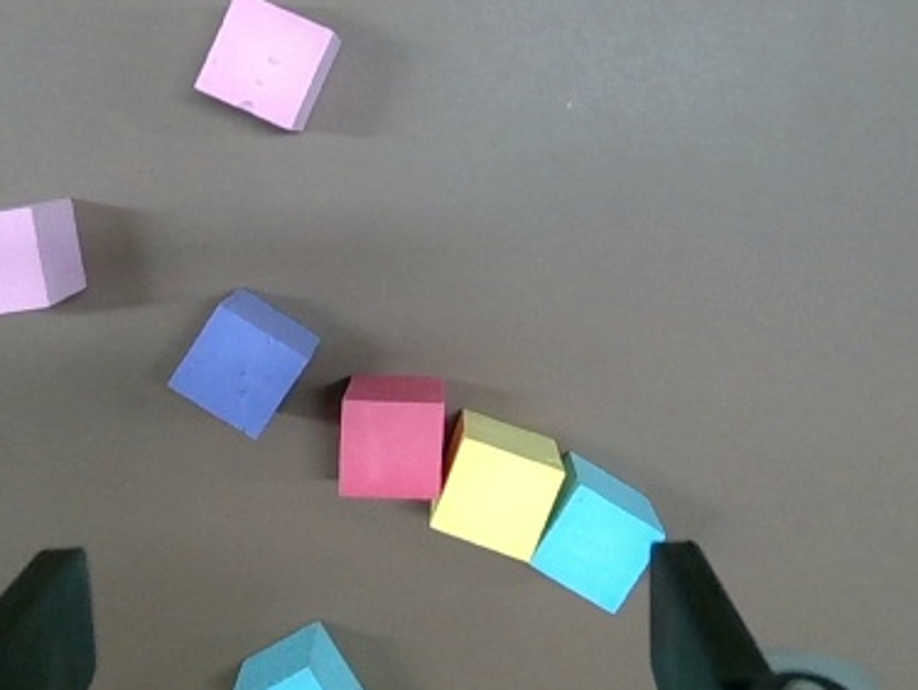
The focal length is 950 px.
Input: Going sideways from the right border of the picture to the pink block at 268,60, would the path cross the pale pink matte foam cube at 6,261's horizontal position?
Output: No.
Input: When the pink block at 268,60 is dragged toward the photo's centre, which side of it leads, left or right?
Output: Right.
